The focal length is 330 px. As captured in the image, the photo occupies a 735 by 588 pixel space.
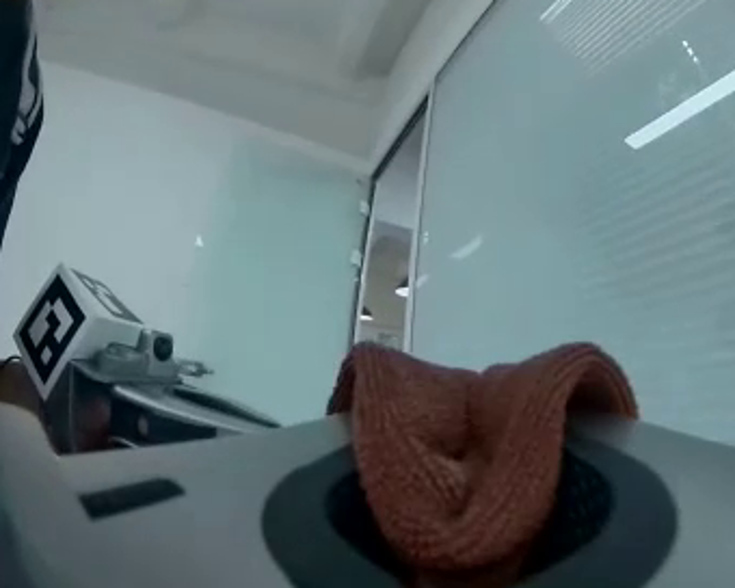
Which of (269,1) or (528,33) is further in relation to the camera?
(269,1)

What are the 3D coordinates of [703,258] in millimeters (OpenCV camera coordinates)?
(376, -23, 242)

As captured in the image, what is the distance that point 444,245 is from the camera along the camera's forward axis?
0.913m

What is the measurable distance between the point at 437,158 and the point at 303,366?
124.0 centimetres

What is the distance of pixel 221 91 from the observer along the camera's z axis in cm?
214.6

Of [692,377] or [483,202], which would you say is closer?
[692,377]

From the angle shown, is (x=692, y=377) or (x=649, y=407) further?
(x=649, y=407)

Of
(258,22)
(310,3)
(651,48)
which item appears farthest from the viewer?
(258,22)

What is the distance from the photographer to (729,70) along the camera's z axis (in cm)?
17.5

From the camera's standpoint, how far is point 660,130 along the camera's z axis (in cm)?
29.1

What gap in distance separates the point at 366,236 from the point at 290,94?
131.1 centimetres

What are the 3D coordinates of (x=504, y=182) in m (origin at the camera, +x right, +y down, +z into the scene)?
(0.305, -0.251, 0.663)

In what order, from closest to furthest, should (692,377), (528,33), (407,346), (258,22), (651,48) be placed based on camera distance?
(692,377), (651,48), (528,33), (407,346), (258,22)

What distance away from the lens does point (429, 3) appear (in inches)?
68.64

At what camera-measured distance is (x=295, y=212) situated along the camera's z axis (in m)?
1.933

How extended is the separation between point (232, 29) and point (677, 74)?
10.274 feet

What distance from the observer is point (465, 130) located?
894 millimetres

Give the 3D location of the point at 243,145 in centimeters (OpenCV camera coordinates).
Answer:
(-79.1, -84.9, 189.2)

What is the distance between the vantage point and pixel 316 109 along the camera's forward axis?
2307mm

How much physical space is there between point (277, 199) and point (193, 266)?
587mm

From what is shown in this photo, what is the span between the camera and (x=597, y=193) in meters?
0.405

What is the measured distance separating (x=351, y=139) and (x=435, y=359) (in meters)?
2.002

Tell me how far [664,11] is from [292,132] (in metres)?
2.303
